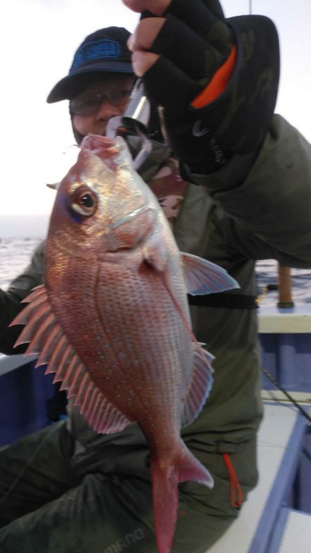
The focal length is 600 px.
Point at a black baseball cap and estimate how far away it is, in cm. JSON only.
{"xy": [95, 61], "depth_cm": 115.2}
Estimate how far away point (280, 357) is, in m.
1.63
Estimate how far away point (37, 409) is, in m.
1.52
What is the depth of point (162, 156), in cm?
95.8
